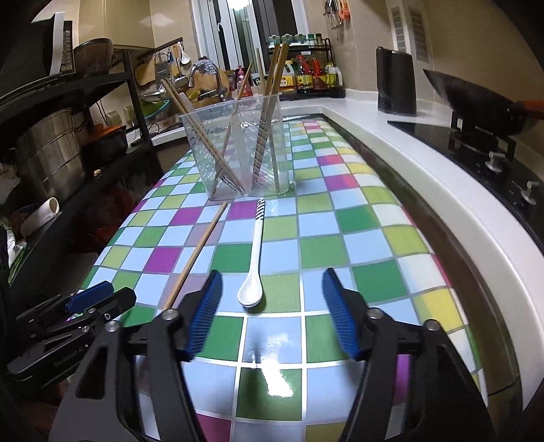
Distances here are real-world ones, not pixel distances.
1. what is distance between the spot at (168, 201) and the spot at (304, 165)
27.6 cm
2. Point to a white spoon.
(255, 251)
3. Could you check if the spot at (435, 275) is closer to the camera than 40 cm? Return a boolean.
True
